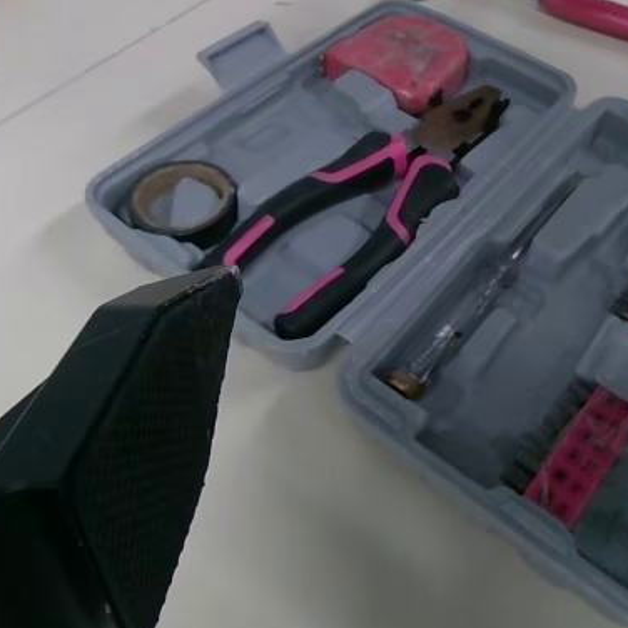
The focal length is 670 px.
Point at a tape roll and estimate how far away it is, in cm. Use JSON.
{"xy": [184, 201], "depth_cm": 26.8}
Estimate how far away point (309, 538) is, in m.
0.193
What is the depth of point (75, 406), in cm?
6.2
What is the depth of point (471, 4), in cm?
39.6
